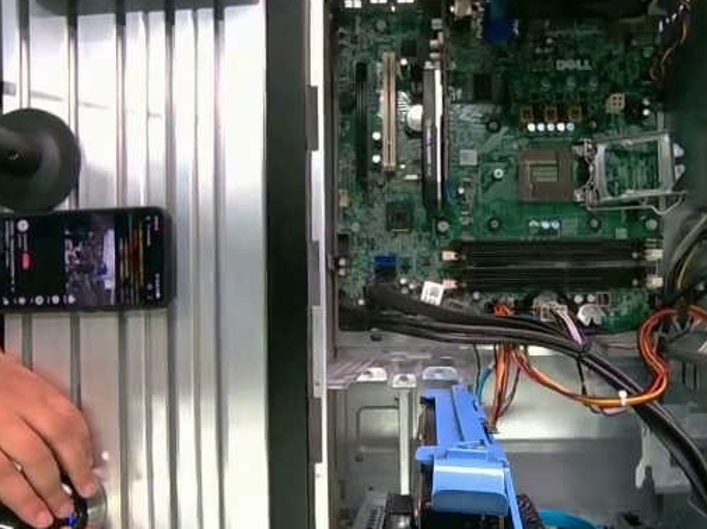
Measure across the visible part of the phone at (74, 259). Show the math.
True size ≈ 7.7 cm
Edges: (73, 212), (77, 310)
Size in pixels = √((77 - 73)² + (310 - 212)²) = 98 px
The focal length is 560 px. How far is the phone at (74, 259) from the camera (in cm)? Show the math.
Distance = focal length · true size / size in pixels = 560 · 7.7 / 98 = 44.0 cm
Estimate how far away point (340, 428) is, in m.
0.43
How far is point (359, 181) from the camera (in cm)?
41.8
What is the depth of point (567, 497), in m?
0.43
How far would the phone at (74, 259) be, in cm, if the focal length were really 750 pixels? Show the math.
Distance = focal length · true size / size in pixels = 750 · 7.7 / 98 = 58.9 cm
